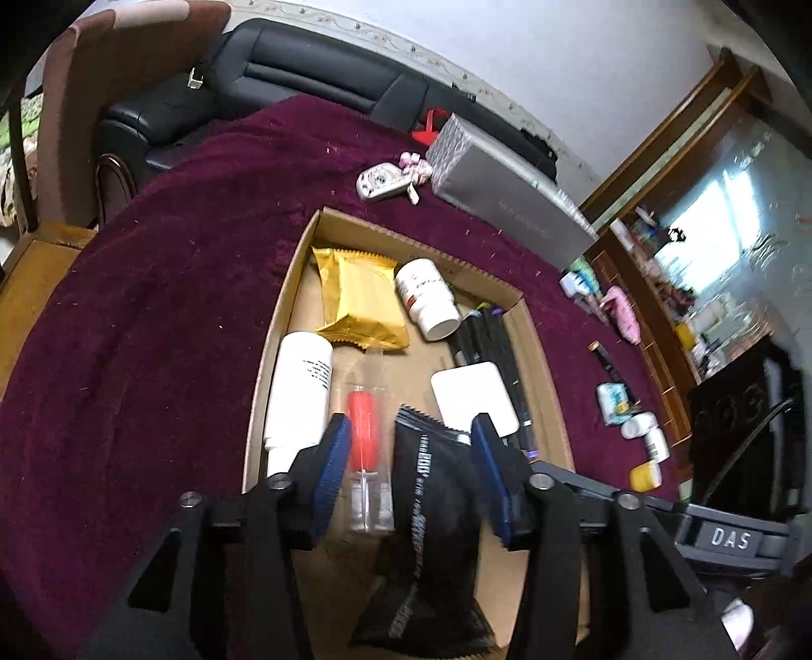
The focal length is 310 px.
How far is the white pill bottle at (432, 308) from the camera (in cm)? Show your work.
Real size ≈ 6.2 cm
Edges: (409, 261), (446, 336)
Size in the image = √((446 − 409)² + (336 − 261)²) = 84 px
Depth = focal length × real size / size in the image = 310 × 6.2 / 84 = 22.9 cm
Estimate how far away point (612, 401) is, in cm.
33.2
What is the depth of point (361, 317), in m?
0.172
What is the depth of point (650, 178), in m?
1.063
